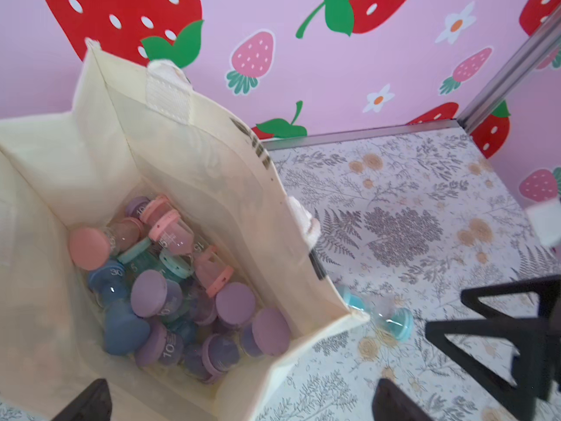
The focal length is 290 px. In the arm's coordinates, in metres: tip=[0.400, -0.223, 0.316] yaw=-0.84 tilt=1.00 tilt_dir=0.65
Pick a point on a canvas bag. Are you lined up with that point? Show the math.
Canvas bag: pixel (144, 136)
Going straight down, the gripper lands at: (216, 400)
Error right in the picture ≈ -0.087 m
Error up in the picture ≈ 0.213 m
Picture right, in the arm's axes = (cos(yaw), sin(yaw)) = (cos(-0.84), sin(-0.84)) = (0.667, -0.745)
Picture up, in the arm's axes = (-sin(yaw), cos(yaw)) = (0.745, 0.667)
Move = error right × picture right + error up × picture up = -0.087 × (0.667, -0.745) + 0.213 × (0.745, 0.667) = (0.101, 0.207) m
New position = tip + move = (0.400, -0.223) + (0.101, 0.207) = (0.501, -0.016) m
Distance to move = √(0.101² + 0.207²) = 0.230 m
Lined up (within 0.02 m)? 0.230 ≥ 0.02, so no
